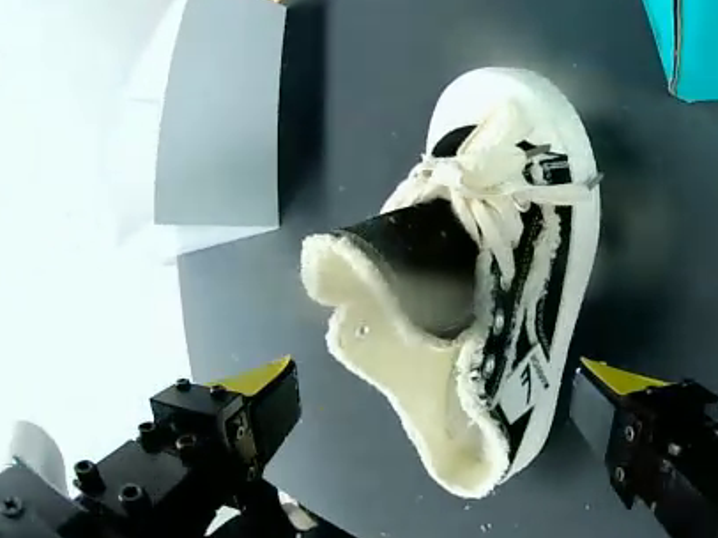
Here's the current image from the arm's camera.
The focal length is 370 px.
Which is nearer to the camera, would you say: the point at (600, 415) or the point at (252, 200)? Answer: The point at (600, 415).
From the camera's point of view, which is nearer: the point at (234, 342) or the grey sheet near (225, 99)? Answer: The grey sheet near (225, 99).
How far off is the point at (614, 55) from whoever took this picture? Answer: 15 cm.
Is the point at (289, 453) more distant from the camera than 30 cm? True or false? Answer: True.
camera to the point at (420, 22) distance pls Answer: 25 cm.
